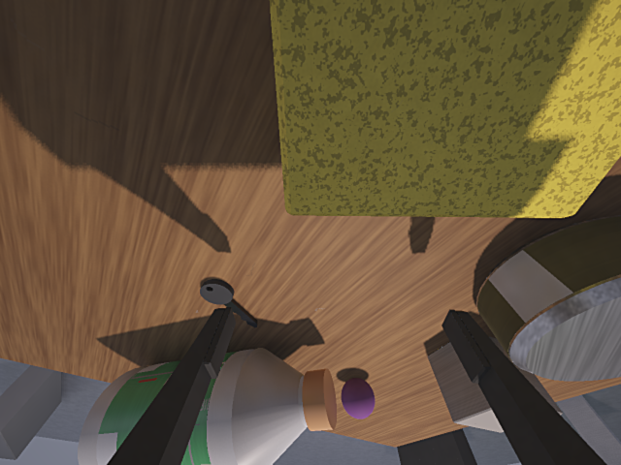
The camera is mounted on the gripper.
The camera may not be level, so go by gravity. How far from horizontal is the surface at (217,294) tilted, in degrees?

1°

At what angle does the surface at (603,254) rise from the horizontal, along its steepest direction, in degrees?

90°

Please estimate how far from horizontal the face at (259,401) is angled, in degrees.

77°

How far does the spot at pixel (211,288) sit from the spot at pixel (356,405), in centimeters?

14 cm

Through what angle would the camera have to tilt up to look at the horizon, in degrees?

55°

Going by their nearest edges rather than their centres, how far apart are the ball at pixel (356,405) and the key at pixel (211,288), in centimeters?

10 cm

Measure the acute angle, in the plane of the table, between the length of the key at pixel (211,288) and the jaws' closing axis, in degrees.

71°

